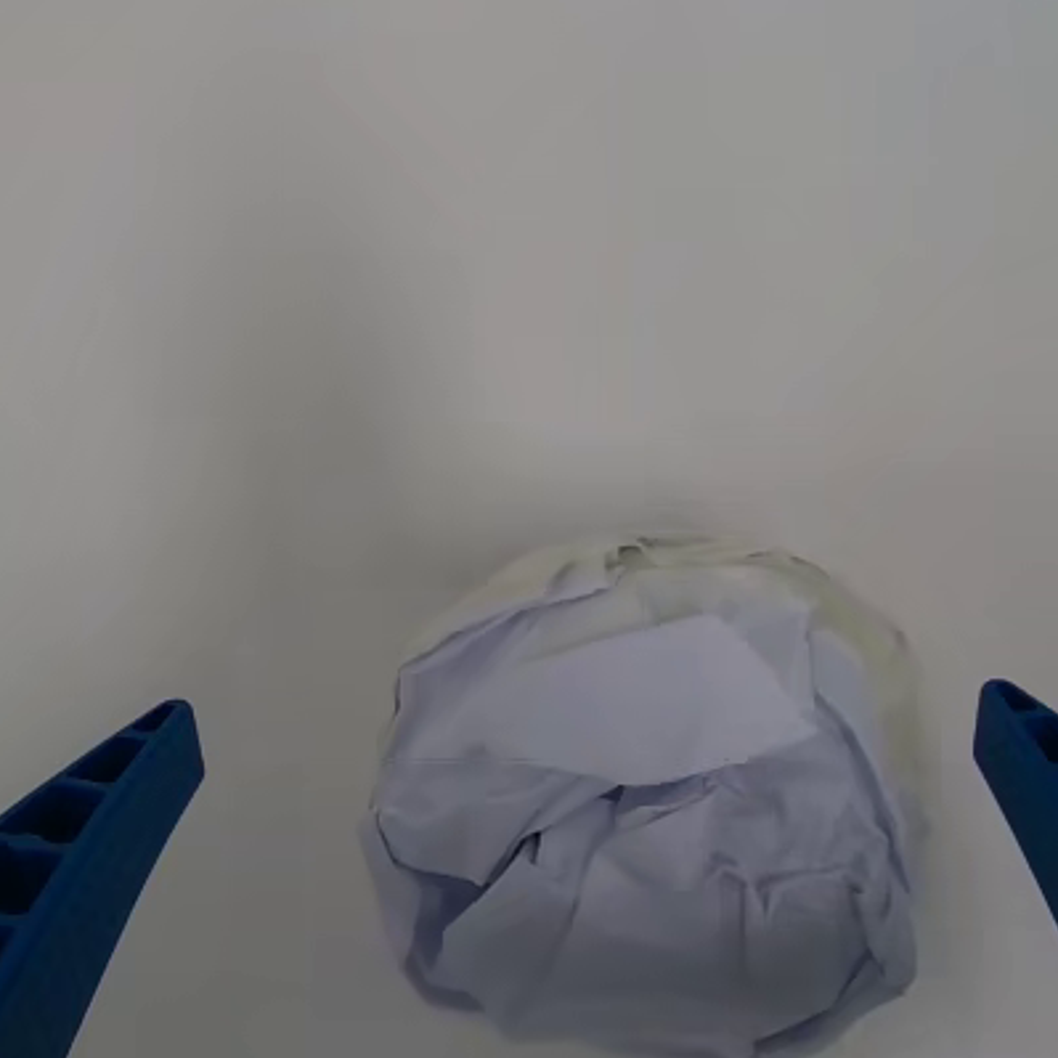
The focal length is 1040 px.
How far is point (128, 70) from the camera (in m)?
0.230
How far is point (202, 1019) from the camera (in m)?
0.152
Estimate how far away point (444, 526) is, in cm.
18.8
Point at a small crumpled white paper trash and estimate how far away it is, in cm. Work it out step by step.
Pixel: (650, 815)
Edge pixels: (631, 1054), (659, 538)
Size in pixels = √((659 − 631)² + (1054 − 538)²) = 517 px
Real size ≈ 5.9 cm
Depth = focal length × real size / size in pixels = 1040 × 5.9 / 517 = 11.9 cm
